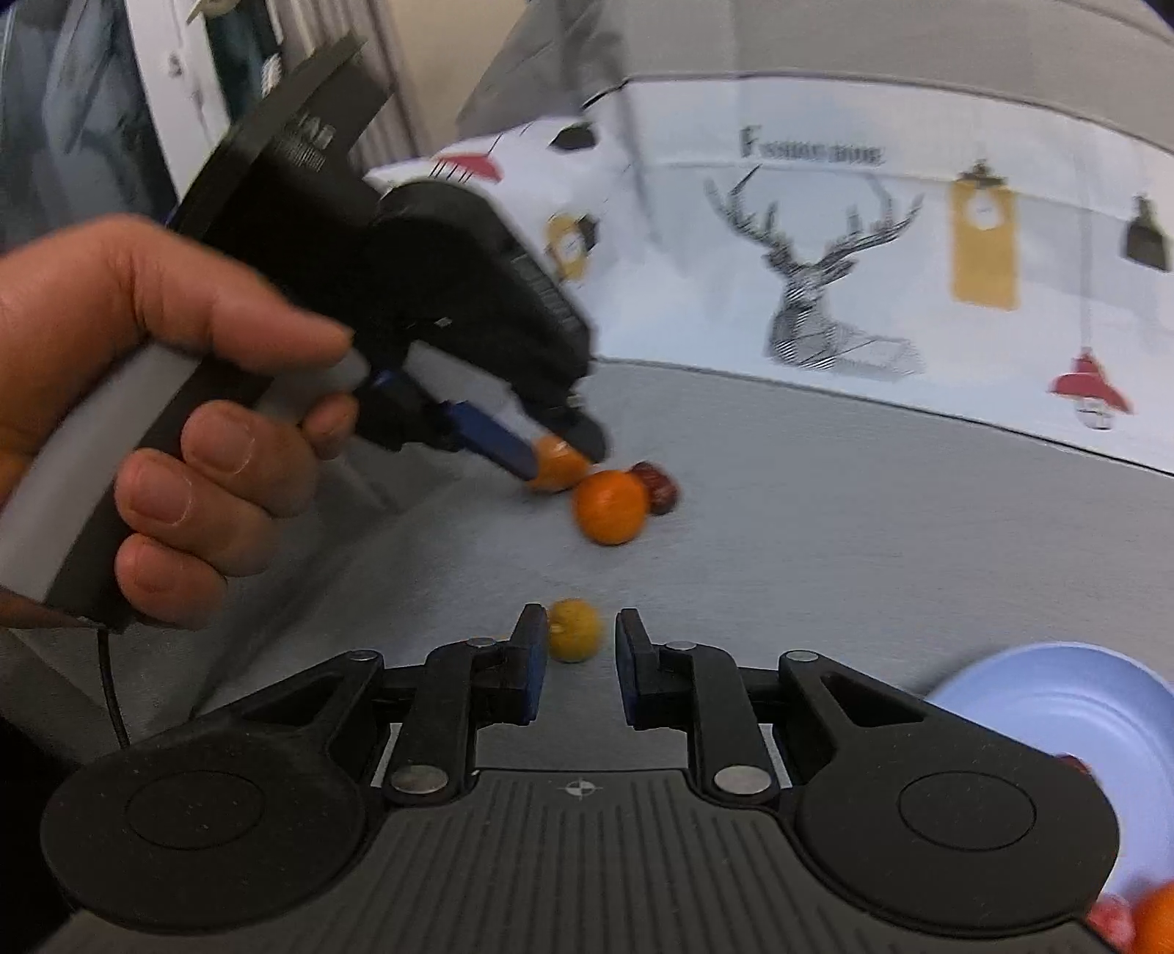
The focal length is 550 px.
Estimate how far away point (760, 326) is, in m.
0.421
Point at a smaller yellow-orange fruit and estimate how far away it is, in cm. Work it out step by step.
Pixel: (577, 627)
Edge pixels: (575, 599), (575, 662)
Apparent size = 662 − 599 = 63 px
Physical size ≈ 2.9 cm
Distance = focal length × physical size ÷ apparent size = 550 × 2.9 ÷ 63 = 25.3 cm
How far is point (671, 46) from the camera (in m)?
0.387
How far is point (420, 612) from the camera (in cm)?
28.1
